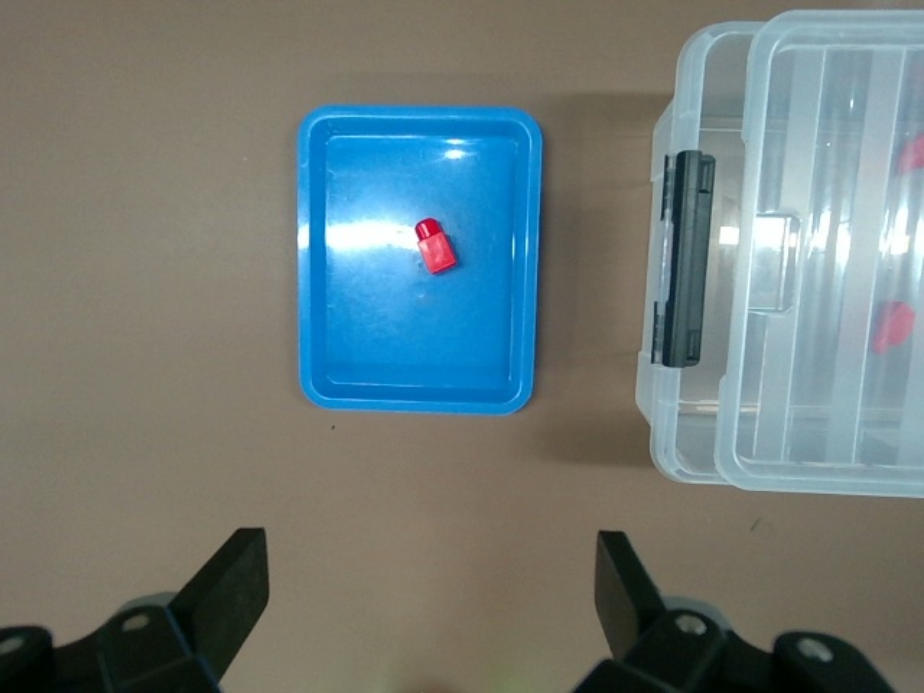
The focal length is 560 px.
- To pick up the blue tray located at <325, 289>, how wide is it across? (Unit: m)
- Best guess: 0.267 m.
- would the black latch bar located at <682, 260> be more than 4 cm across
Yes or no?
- No.
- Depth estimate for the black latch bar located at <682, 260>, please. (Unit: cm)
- I'd say 46.1 cm.
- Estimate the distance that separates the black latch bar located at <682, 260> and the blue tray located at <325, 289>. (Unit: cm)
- Close to 38.7 cm.
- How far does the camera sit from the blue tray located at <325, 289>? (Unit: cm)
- 64.5 cm or so.
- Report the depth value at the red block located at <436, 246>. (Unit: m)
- Its depth is about 0.604 m.
